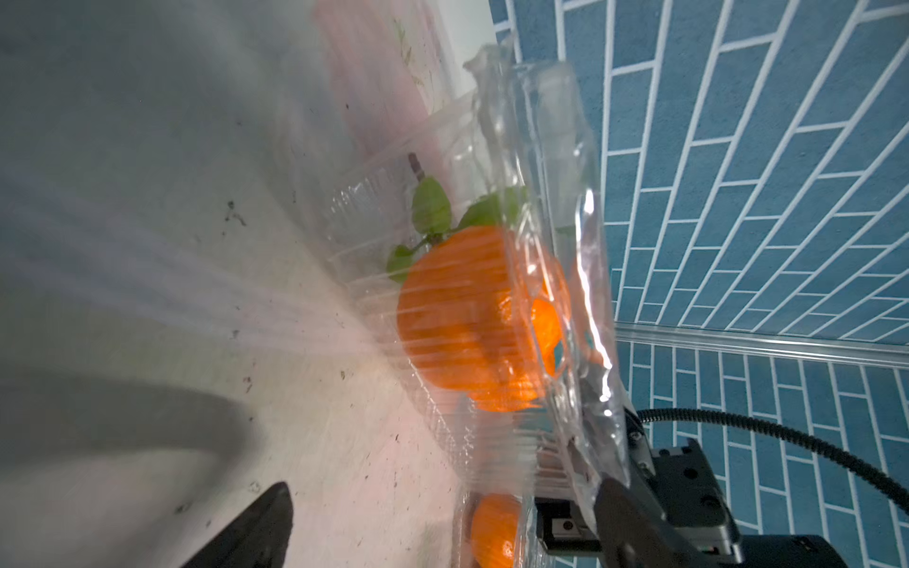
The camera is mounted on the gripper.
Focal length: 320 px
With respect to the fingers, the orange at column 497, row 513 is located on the right.
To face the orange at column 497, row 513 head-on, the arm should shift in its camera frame down.
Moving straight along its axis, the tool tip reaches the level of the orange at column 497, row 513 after 11.3 cm.
